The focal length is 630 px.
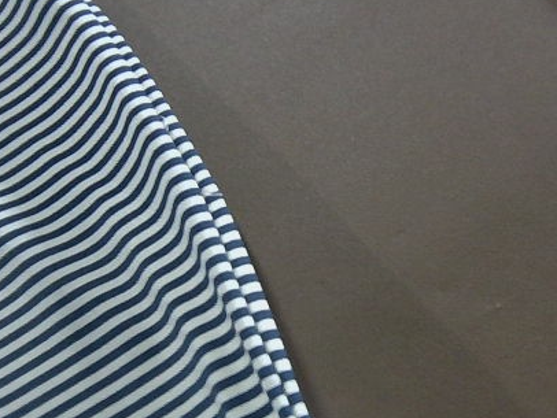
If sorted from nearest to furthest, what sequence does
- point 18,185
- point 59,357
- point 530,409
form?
point 530,409
point 59,357
point 18,185

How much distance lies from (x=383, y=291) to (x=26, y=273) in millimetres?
123

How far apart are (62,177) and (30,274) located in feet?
0.120

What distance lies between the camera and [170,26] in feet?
0.822

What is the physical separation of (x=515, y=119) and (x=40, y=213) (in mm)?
169

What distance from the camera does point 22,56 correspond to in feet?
0.823

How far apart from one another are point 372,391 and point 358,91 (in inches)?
4.08

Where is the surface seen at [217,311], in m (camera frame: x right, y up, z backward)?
(-0.019, -0.032, -0.197)

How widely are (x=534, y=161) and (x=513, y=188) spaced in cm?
1.2

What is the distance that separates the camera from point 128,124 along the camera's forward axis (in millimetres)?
226

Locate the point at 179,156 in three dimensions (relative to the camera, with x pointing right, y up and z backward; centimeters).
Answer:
(-3.3, 1.7, -21.4)

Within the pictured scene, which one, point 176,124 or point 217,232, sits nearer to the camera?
point 217,232

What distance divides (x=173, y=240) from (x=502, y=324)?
4.29 inches

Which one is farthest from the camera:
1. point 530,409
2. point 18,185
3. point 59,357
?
point 18,185

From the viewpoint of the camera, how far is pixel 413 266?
0.205m

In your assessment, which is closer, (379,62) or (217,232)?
(217,232)

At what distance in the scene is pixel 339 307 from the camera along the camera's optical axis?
0.207 meters

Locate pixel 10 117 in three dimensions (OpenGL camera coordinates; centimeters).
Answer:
(-10.1, 3.4, -24.8)

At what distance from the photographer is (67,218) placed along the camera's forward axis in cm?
22.9

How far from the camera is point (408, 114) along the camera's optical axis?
220mm

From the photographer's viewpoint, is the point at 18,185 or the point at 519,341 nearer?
the point at 519,341

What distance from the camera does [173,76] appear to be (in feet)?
0.802

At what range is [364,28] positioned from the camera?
0.232 metres
